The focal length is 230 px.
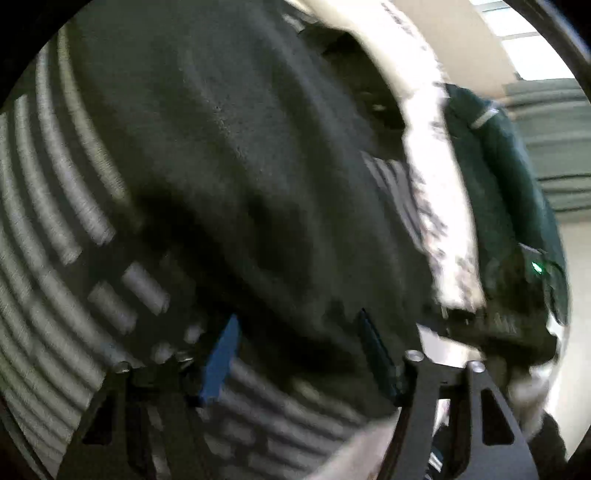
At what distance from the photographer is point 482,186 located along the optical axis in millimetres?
436

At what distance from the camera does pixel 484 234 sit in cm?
48.1

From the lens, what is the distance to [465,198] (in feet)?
1.54

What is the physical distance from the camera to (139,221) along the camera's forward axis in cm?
9.4

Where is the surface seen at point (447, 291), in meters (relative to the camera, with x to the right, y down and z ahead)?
(0.251, 0.066, 0.314)

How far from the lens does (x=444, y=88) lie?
0.55 m

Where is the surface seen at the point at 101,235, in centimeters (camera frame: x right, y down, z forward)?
(-9.6, -0.8, 8.0)

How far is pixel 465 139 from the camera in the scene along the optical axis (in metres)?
0.42

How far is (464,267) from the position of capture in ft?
1.33

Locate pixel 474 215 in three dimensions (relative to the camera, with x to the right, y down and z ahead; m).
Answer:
(0.498, -0.100, 0.486)

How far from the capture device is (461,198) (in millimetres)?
433

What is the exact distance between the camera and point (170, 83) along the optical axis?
3.80 inches
